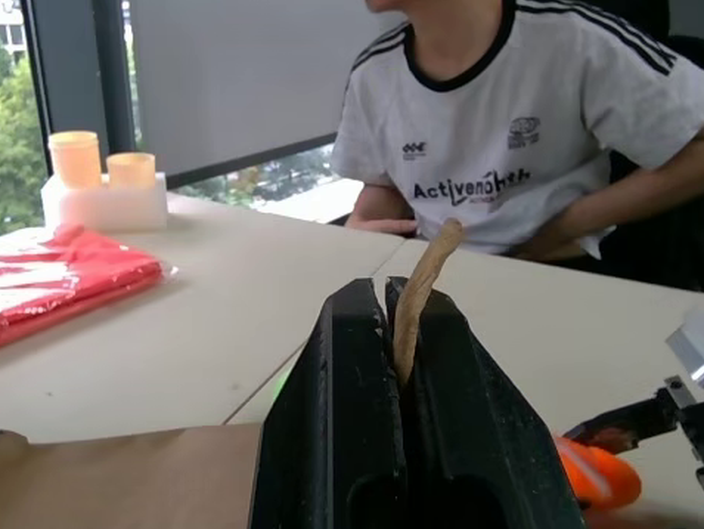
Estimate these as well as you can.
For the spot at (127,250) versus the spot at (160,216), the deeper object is the spot at (160,216).
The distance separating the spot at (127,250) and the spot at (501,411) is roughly 23.3 inches.
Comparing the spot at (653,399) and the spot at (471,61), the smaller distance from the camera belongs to the spot at (653,399).
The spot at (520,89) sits 31.6 inches from the camera.
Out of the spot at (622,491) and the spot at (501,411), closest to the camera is the spot at (501,411).
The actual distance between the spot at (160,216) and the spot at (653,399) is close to 22.5 inches.
